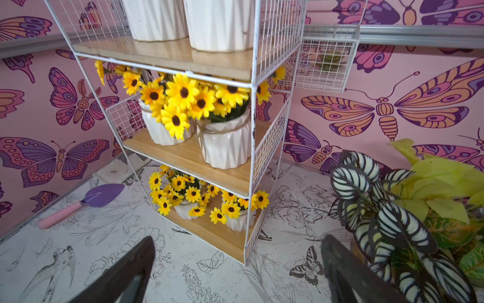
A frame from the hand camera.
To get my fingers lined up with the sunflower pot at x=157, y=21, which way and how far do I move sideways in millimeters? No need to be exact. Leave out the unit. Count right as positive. -118
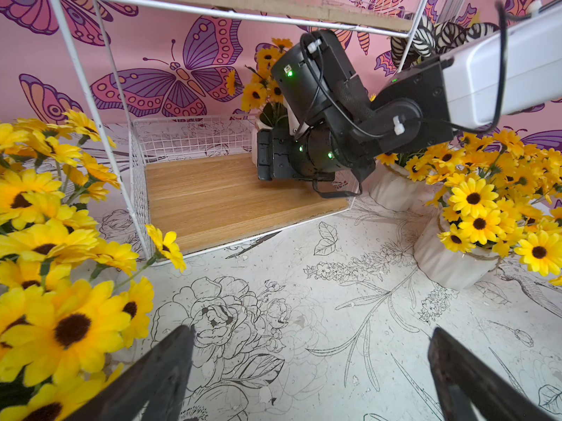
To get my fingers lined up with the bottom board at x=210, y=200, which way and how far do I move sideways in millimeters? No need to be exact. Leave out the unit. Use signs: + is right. -149
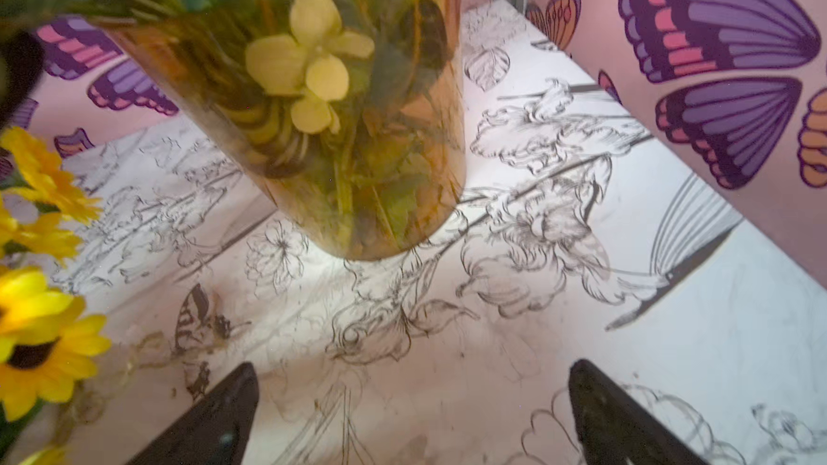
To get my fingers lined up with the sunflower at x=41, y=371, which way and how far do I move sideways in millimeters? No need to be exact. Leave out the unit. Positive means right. -123
